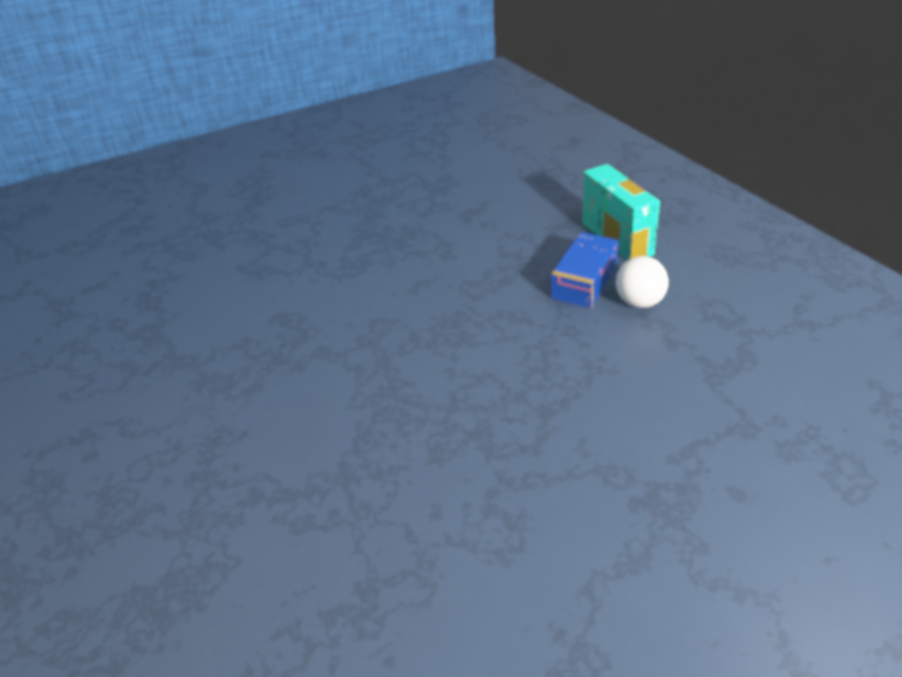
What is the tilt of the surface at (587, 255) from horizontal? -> 0 degrees
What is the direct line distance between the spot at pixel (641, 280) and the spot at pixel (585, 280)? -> 5 cm
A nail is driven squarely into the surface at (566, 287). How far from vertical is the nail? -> 89 degrees
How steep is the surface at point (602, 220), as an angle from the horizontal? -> 90 degrees
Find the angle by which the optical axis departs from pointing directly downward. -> 50 degrees
